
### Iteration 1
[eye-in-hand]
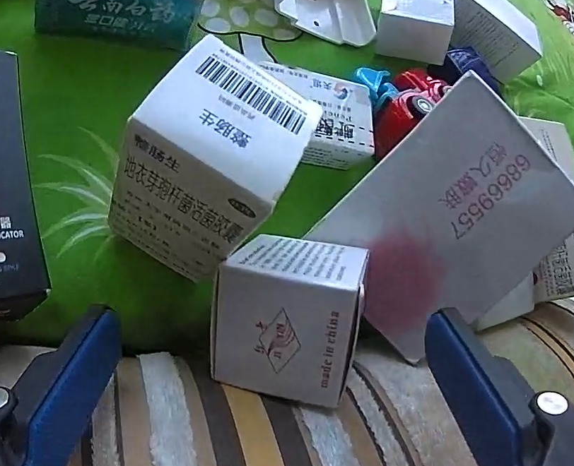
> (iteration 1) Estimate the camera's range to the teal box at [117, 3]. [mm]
143 millimeters

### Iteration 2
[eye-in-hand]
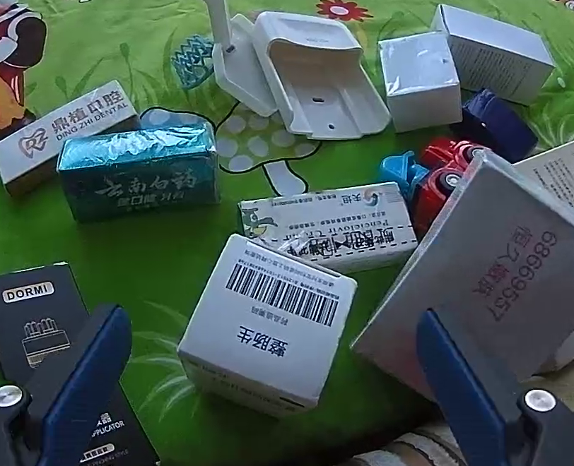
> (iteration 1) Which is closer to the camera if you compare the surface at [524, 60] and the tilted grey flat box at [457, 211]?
the tilted grey flat box at [457, 211]
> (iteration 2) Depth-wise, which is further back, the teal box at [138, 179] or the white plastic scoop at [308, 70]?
the white plastic scoop

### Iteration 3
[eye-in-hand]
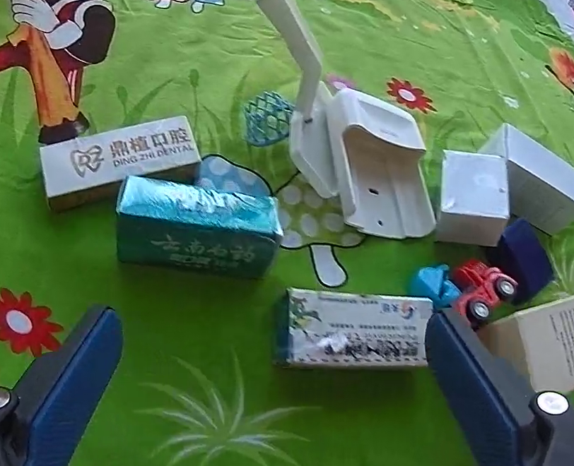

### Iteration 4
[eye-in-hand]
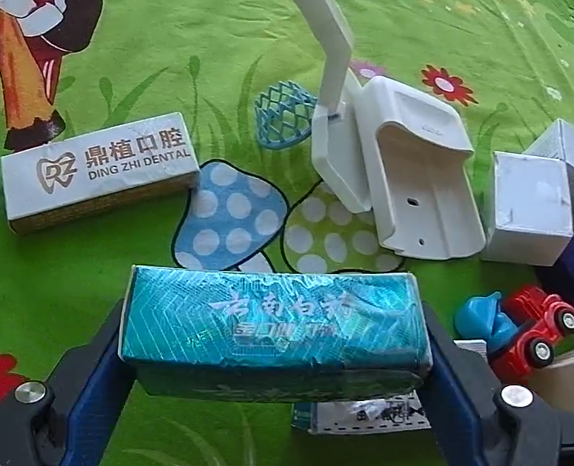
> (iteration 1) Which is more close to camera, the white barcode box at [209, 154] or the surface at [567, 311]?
the white barcode box at [209, 154]
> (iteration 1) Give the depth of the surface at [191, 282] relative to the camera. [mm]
158 millimeters
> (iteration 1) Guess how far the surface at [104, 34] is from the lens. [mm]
155 millimeters
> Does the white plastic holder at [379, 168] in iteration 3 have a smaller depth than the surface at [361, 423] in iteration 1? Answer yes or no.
no
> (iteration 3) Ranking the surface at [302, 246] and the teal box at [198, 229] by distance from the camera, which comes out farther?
the surface at [302, 246]
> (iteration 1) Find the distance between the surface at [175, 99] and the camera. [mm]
97 millimeters
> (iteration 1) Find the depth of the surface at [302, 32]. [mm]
209 millimeters
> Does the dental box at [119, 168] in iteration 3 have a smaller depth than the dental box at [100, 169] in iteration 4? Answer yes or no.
no
